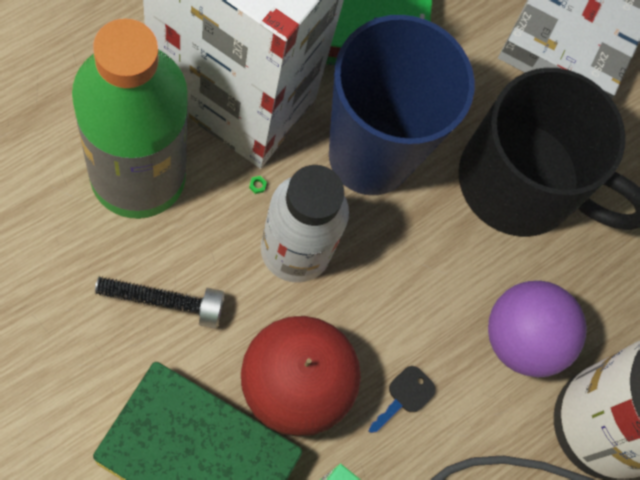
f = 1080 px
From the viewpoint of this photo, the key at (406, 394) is 0.64 m away.
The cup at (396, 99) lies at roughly 0.66 m from the camera.
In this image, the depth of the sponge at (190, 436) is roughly 0.59 m.
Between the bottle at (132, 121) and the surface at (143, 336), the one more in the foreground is the bottle at (132, 121).
